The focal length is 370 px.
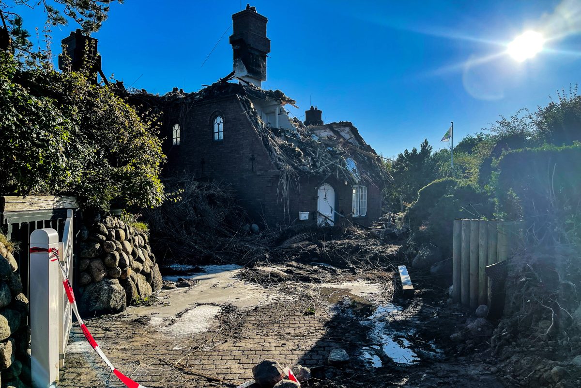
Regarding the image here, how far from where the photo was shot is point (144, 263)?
8.07 meters

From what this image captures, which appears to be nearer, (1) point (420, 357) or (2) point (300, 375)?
(2) point (300, 375)

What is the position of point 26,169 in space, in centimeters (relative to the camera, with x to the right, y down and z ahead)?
(-327, -30, 465)

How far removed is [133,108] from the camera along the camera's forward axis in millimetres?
8641

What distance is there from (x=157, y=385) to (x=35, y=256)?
1.86 metres

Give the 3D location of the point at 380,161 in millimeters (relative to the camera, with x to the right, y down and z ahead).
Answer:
(5607, -1999, 23250)

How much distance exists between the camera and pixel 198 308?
7.10 metres

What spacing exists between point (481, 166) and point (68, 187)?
47.1 feet

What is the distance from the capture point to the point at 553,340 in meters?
4.44

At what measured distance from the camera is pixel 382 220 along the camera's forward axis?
23.0 metres

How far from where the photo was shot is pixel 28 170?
183 inches

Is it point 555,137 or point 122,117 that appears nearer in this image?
point 122,117

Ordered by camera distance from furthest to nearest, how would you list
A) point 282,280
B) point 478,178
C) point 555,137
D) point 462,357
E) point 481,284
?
point 555,137, point 478,178, point 282,280, point 481,284, point 462,357

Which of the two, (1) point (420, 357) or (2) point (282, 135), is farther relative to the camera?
(2) point (282, 135)

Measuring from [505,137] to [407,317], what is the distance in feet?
62.8

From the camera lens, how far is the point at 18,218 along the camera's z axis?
4227 millimetres

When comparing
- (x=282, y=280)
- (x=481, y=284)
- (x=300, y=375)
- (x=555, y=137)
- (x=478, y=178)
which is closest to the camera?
(x=300, y=375)

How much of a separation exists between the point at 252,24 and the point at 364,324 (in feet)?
60.5

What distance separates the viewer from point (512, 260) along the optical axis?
20.1 ft

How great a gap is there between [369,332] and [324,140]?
1643cm

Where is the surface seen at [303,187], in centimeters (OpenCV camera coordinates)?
(60, -27, 1677)

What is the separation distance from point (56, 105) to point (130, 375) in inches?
190

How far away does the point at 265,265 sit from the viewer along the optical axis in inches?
455
